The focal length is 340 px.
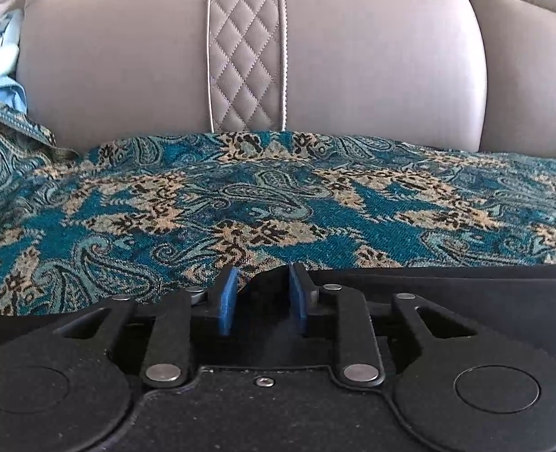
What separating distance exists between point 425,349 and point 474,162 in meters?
0.331

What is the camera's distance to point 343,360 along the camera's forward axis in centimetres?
6.7

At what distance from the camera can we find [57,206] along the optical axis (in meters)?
0.250

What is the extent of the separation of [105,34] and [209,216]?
0.293 meters

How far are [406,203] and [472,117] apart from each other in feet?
0.840

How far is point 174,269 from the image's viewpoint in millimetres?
188

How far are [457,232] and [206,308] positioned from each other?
0.178 metres

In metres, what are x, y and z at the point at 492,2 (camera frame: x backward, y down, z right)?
(-0.342, -0.322, 0.329)

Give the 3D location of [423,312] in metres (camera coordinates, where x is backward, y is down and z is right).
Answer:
(-0.088, 0.025, 0.042)

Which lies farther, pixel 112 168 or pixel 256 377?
pixel 112 168

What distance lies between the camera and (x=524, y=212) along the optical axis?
0.720 feet

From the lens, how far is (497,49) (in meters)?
0.356

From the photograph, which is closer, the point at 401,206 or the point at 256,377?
the point at 256,377

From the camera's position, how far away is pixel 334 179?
277 millimetres

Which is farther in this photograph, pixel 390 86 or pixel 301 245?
pixel 390 86

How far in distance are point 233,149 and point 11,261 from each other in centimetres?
24.9

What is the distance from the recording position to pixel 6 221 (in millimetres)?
230

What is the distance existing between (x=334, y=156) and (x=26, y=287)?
301mm

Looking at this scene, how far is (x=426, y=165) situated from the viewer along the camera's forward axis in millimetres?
307

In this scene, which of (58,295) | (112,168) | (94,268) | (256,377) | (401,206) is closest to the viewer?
(256,377)

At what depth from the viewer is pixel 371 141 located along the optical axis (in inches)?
14.31

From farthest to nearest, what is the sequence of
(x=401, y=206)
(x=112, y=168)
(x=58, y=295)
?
(x=112, y=168) → (x=401, y=206) → (x=58, y=295)

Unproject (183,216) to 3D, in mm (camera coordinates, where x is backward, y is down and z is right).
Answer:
(-233, -7, -67)
